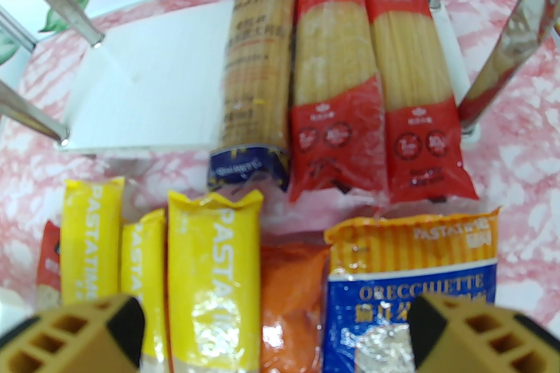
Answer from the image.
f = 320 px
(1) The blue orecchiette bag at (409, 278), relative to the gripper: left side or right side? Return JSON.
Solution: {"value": "right"}
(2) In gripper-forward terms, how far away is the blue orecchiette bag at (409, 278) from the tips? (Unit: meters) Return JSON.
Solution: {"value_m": 0.112}
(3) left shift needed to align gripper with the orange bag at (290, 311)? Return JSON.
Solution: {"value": false}
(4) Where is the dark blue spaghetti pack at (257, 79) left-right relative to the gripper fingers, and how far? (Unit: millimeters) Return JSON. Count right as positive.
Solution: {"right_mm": -18}
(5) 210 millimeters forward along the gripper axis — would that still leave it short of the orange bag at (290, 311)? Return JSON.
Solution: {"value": false}
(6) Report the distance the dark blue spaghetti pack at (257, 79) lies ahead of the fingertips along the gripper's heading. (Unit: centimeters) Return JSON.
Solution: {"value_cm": 20.5}
